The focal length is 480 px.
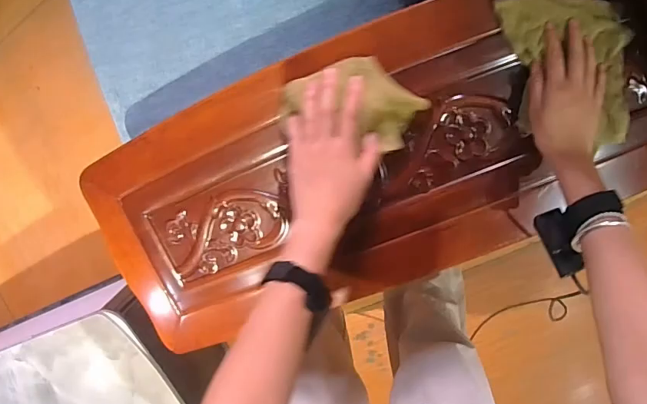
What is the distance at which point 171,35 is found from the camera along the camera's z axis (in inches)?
26.52

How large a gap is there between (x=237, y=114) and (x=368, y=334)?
926 millimetres

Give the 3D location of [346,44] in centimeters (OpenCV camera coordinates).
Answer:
(2.4, -17.2, 49.7)

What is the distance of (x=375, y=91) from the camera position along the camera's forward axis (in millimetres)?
476

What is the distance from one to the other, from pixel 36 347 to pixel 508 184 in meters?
1.01

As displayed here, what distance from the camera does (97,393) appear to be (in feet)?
3.03

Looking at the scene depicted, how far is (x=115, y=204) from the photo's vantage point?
58.7 cm

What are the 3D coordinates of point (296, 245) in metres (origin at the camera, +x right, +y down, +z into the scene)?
(-0.025, 0.041, 0.448)

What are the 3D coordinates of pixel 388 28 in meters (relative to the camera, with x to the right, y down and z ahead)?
(0.068, -0.189, 0.488)

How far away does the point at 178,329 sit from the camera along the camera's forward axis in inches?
24.98

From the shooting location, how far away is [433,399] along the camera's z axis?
675 mm

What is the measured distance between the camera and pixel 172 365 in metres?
0.88

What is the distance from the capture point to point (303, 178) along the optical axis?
490 millimetres

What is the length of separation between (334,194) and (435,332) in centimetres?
47.0

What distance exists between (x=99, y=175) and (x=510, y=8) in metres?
0.54

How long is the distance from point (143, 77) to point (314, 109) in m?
0.36

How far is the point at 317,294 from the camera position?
428 millimetres

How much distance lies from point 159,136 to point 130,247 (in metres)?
0.16
